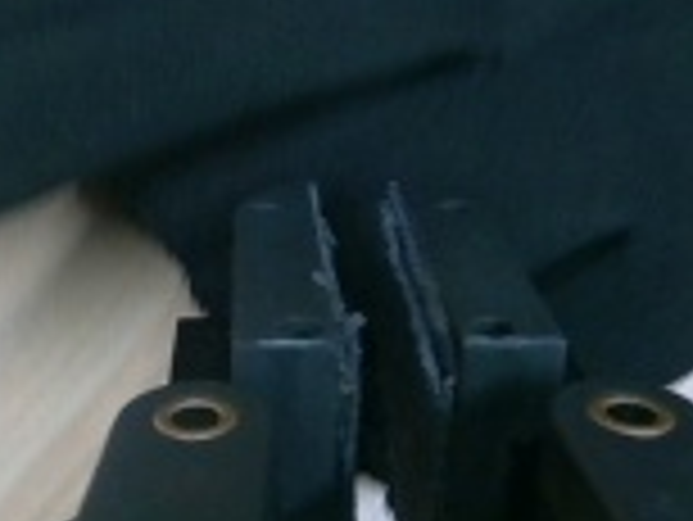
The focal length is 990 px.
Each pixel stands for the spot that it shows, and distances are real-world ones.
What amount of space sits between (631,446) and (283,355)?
28mm

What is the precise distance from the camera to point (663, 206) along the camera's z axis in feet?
0.435

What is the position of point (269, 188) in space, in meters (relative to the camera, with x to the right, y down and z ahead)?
(-0.009, -0.009, 0.118)

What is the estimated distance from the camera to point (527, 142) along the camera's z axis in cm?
12.9

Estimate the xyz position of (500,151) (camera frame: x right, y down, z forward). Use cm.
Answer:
(1.9, -1.4, 12.8)

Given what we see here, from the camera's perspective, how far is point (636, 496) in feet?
0.220

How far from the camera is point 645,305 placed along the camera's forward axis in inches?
5.19

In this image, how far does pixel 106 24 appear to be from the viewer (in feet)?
0.407

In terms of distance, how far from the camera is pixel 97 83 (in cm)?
11.8

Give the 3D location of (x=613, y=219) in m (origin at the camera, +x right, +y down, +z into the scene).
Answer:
(0.035, -0.005, 0.131)

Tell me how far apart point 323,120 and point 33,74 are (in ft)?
0.117

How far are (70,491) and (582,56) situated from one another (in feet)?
0.285

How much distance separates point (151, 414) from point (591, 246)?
0.073 meters

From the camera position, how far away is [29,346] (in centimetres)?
12.3

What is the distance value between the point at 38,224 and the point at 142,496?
0.223ft

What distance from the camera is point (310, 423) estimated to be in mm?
84

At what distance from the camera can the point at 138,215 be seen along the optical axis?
0.391 feet
